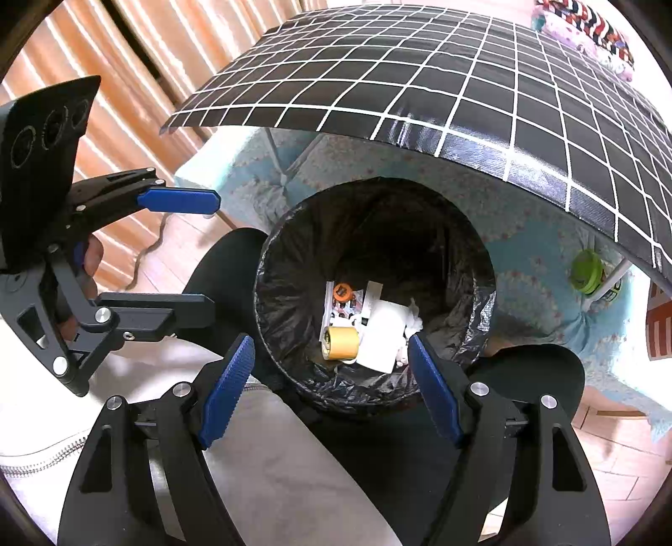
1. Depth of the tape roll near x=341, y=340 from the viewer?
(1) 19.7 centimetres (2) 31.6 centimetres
(2)
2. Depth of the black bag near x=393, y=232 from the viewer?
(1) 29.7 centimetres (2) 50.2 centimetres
(1)
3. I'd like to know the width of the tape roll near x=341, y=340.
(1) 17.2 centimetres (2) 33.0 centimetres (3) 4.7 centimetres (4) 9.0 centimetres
(3)
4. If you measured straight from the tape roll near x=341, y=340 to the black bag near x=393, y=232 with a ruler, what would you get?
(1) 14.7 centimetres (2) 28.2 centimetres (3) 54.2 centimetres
(1)
